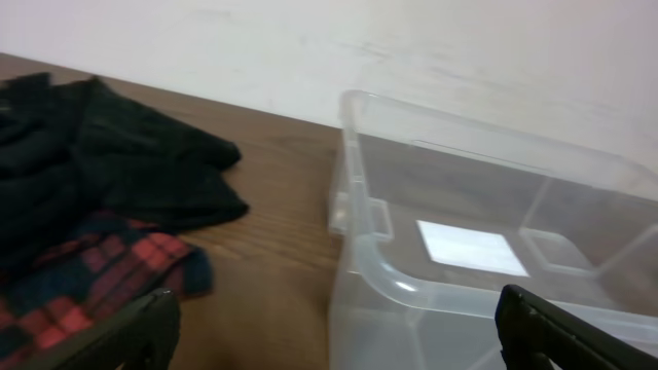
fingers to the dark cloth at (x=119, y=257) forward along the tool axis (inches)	4.9
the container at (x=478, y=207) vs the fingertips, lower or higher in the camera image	higher
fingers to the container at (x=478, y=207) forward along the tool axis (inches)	12.3
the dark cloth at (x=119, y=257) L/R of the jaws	left
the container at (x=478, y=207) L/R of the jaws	right
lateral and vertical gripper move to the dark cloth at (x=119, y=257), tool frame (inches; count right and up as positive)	-6.1, -3.2
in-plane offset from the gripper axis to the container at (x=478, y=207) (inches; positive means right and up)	7.6, -5.8
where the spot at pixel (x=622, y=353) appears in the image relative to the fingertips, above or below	below
